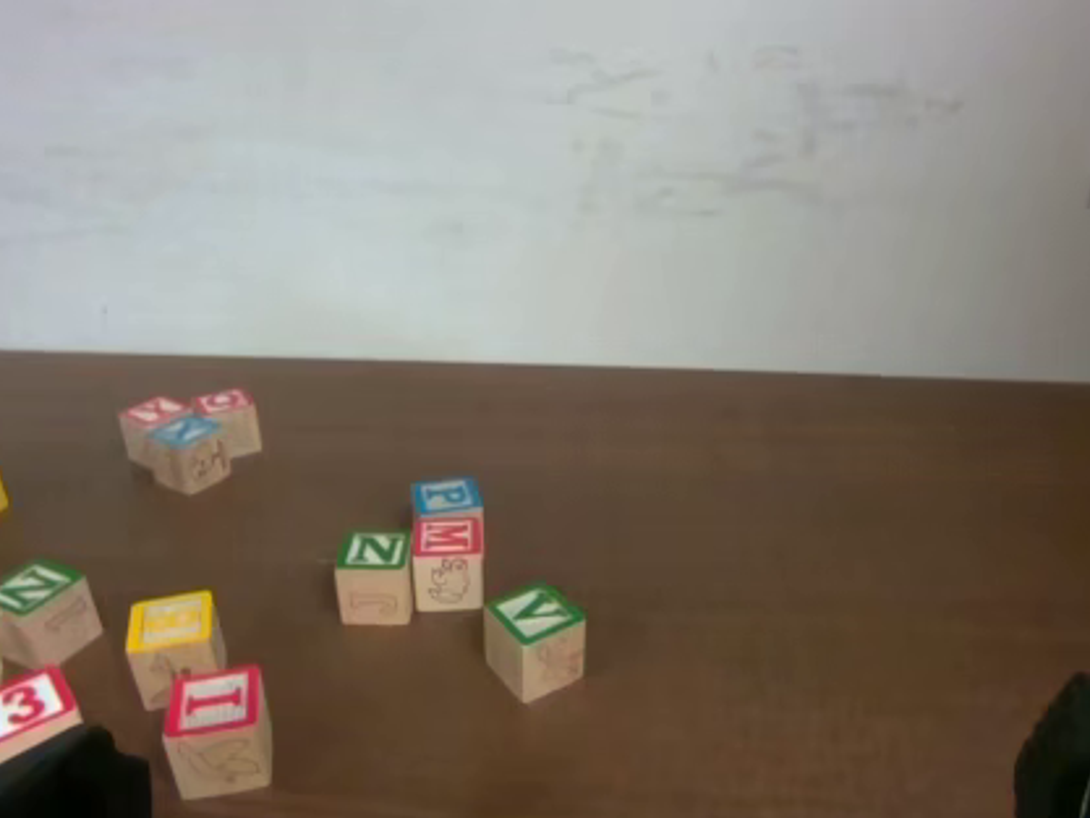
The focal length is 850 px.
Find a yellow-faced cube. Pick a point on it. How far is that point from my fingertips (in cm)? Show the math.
Where the fingertips would meet: at (537, 779), depth: about 9.5 cm
Yellow-faced cube: at (176, 649), depth: about 31.7 cm
Ahead = object depth - fingertip depth = 31.7 - 9.5 = 22.2 cm
Right of the fingertips: about -13.6 cm
Down from the fingertips: about 3.3 cm
Total distance = sqrt(ahead^2 + right^2 + down^2) = sqrt(22.2^2 + (-13.6)^2 + 3.3^2) = 26.2 cm
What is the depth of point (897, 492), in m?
0.474
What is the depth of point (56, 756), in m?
0.079
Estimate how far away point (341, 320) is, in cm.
61.6
